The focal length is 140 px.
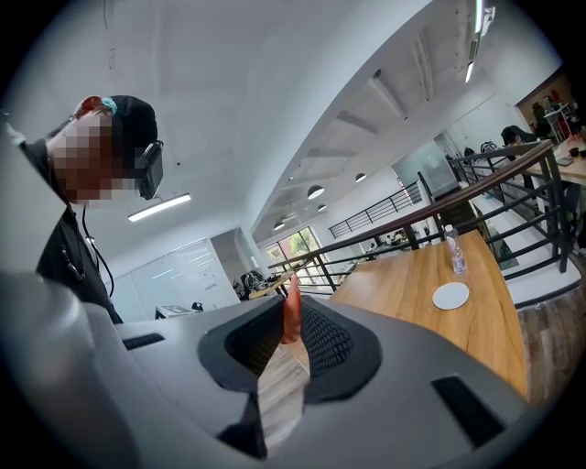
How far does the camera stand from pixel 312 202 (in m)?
7.049

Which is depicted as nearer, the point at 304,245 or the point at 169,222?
the point at 169,222

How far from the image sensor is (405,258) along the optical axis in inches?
31.69

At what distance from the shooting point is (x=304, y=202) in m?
6.808

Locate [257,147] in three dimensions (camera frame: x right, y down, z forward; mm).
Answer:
(-598, -1336, 2053)

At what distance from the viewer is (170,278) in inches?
93.63

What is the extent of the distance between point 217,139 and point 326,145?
325.0cm

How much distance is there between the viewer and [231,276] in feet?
16.894

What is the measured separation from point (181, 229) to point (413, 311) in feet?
12.892

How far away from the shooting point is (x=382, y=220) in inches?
226.35

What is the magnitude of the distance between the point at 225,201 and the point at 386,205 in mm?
6272

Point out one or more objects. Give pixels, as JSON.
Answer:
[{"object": "clear water bottle", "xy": [455, 250]}, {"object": "orange shrimp", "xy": [291, 316]}, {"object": "dark railing", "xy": [430, 215]}, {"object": "small white plate", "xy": [450, 296]}]

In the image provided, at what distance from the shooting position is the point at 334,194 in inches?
289.86

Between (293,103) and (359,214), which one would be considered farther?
(359,214)

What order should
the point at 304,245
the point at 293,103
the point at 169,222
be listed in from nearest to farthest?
1. the point at 293,103
2. the point at 169,222
3. the point at 304,245

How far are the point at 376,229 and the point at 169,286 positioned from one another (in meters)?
3.868

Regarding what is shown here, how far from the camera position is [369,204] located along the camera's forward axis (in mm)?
6168

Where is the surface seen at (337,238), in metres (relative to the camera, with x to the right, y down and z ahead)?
(2.619, 0.571, 8.172)
